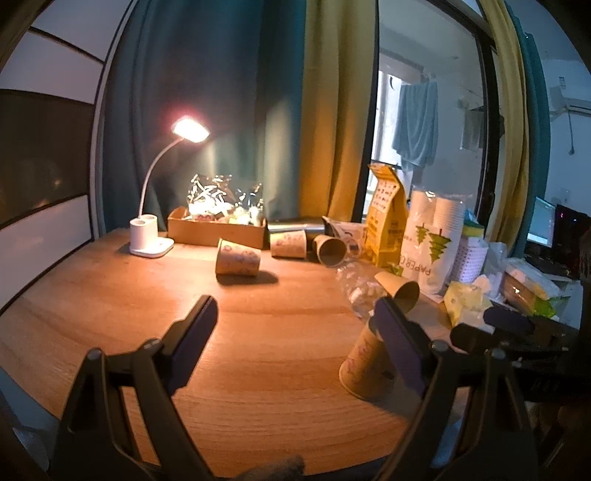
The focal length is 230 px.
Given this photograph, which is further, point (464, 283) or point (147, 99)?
point (147, 99)

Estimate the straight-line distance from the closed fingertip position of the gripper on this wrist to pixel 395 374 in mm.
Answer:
162

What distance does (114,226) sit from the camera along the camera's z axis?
567mm

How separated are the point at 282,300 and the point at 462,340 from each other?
0.981 ft

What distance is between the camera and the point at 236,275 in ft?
1.42

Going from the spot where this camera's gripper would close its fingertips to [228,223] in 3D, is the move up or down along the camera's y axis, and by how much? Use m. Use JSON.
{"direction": "up", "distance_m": 0.078}

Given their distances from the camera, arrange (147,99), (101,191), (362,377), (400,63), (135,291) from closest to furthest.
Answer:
1. (362,377)
2. (135,291)
3. (147,99)
4. (101,191)
5. (400,63)

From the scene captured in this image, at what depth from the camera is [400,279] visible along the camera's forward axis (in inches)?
14.22

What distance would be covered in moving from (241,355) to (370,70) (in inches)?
29.14

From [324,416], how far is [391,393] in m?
0.09

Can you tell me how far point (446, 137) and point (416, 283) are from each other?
1.94 metres

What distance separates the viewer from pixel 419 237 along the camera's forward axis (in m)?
0.45

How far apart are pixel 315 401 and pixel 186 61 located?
0.78m

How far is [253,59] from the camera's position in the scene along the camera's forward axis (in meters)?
0.51

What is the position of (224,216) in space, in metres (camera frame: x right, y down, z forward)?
(-0.175, -0.063, 0.554)

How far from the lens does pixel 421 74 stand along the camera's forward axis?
1483mm

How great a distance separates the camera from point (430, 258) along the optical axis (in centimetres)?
42.0

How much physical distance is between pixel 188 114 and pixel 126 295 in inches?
18.99

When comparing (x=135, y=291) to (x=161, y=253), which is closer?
(x=135, y=291)

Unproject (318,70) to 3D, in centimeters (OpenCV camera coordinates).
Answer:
(6.4, -43.8, 46.1)

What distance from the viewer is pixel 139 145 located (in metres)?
0.47

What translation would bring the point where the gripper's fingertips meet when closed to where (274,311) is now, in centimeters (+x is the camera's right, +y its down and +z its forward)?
(-2.9, 7.6, 21.9)

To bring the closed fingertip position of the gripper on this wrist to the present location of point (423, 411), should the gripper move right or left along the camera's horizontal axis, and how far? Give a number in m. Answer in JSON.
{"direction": "right", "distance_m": 0.037}

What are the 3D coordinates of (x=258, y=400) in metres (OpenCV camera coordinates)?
(-0.036, 0.164, 0.190)

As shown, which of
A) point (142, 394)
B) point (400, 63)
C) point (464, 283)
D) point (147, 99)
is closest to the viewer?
point (142, 394)

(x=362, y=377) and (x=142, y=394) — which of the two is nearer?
(x=142, y=394)

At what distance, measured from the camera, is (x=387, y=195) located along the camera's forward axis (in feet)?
1.78
